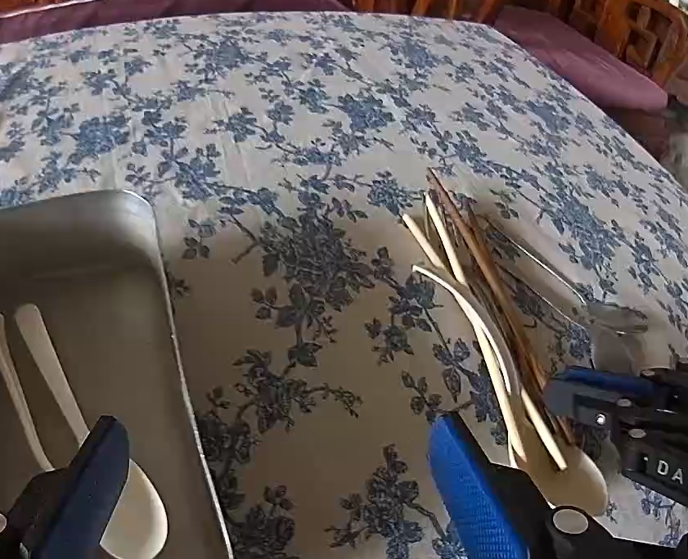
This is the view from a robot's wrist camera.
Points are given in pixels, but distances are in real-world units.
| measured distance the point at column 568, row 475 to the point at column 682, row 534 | 97 mm |
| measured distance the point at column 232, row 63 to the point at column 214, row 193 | 222 mm |
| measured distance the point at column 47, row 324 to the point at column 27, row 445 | 69 mm |
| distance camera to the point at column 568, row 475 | 213 mm |
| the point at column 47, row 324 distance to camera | 231 mm |
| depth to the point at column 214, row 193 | 326 mm |
